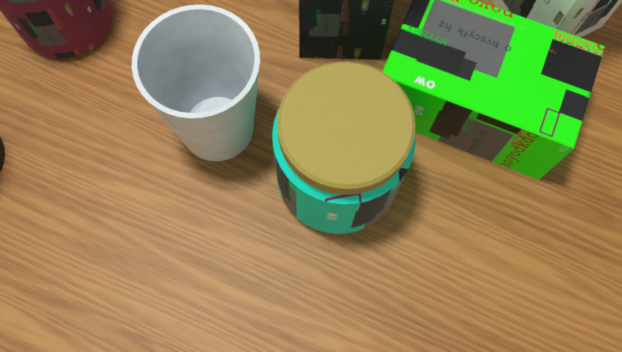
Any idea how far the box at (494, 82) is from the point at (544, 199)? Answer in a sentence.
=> Between the box at (494, 82) and the point at (544, 199), the distance is 97 mm.
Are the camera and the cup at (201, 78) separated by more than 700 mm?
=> Nope
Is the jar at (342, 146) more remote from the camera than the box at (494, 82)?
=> Nope
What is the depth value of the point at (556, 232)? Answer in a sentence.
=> By my estimate, the point at (556, 232) is 431 mm from the camera.
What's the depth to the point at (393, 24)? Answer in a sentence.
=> Measured from the camera, the point at (393, 24) is 482 mm away.
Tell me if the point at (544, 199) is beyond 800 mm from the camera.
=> Nope
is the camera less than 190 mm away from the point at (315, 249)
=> Nope
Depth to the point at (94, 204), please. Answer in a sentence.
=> The range from the camera to the point at (94, 204) is 433 mm.
